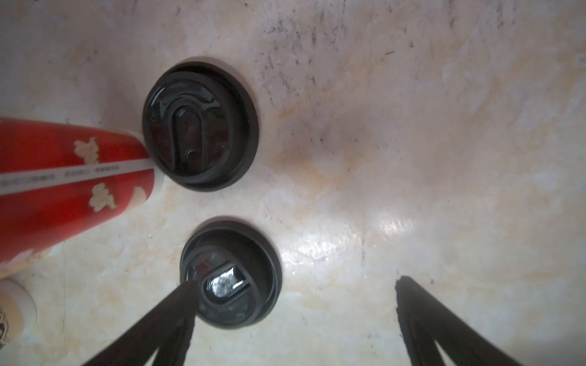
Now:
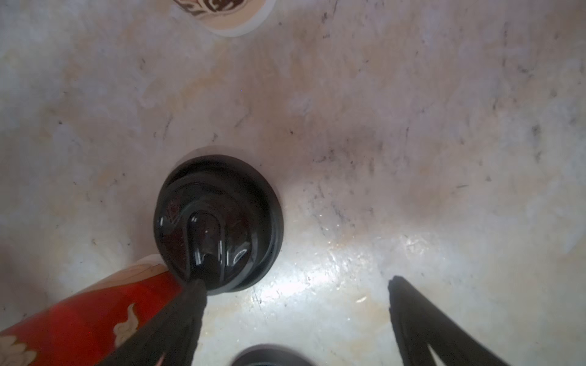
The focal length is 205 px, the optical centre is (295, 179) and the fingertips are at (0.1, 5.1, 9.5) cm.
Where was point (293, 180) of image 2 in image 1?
[247, 51]
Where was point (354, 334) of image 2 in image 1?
[298, 201]
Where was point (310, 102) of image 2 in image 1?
out of view
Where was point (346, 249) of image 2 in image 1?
[291, 119]
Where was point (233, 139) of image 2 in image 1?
[194, 13]
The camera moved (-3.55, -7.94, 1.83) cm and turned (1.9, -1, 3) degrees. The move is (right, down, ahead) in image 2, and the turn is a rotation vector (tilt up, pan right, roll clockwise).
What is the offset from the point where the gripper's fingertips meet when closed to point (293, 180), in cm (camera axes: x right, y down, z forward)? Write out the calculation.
In image 1: (247, 51)
Lens distortion: small, but non-square pixels can throw off triangulation
Depth by eye ≈ 13.3 cm
Right of the camera = (x - centre x) · depth / focal length = (293 - 295) · 13.3 / 205 = -0.1 cm
Down from the camera = (y - centre y) · depth / focal length = (180 - 179) · 13.3 / 205 = 0.1 cm
Offset = (right, down, depth) - fingertips = (-0.1, 0.1, 13.3) - (0.1, 5.1, 9.5) = (-0.2, -5.0, 3.8) cm
Between the fingers? no
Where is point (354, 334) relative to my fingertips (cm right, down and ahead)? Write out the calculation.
In image 1: (298, 201)
Lens distortion: small
Corrected for the turn = (298, 201) rotated by (-1.9, 1, -3) degrees = (303, 208)
Disparity in y = 208 - 334 = -126 px
Pixels from centre = 208 - 179 = 29 px
Depth = (focal length · move down - pixels from centre · move ahead) / disparity = (205 · (-7.94) - 29 · 1.83) / (-126) = (-1627.7 - 53.07) / (-126) = -1680.77 / (-126) = 13.3 cm
Right of the camera ≈ 3.8 cm
Down from the camera ≈ 9.4 cm
Offset = (right, down, depth) - fingertips = (3.8, 9.4, 13.3) - (0.1, 5.1, 9.5) = (3.7, 4.3, 3.8) cm
Between the fingers? no
